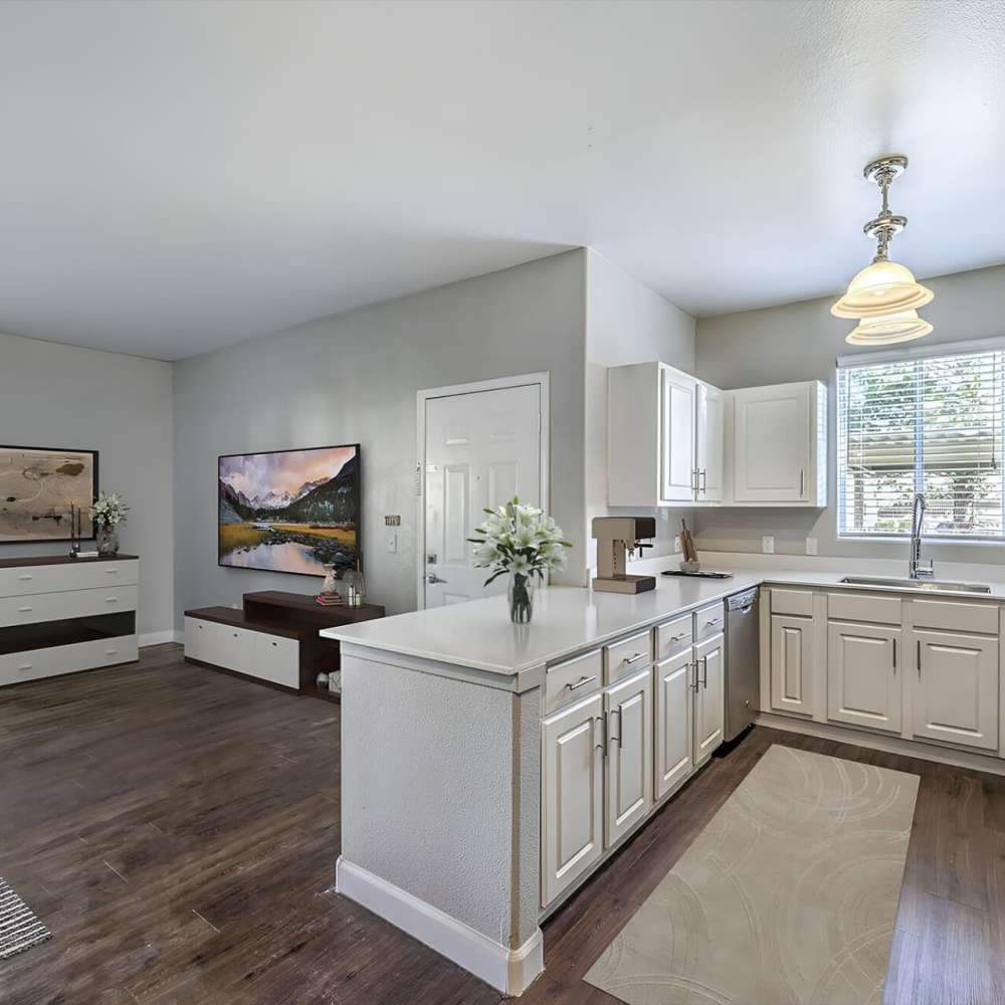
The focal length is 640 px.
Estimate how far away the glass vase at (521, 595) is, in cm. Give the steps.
Opposite edges: (519, 572), (520, 624)
True size ~ 19.0 cm
Size in pixels = sqrt((520 - 519)**2 + (624 - 572)**2) = 52 px
Depth = focal length * true size / size in pixels = 640 * 19.0 / 52 = 233.8 cm
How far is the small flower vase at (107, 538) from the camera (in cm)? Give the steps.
Opposite edges: (107, 524), (107, 555)
True size ~ 25.9 cm
Size in pixels = 555 - 524 = 31 px
Depth = focal length * true size / size in pixels = 640 * 25.9 / 31 = 534.7 cm
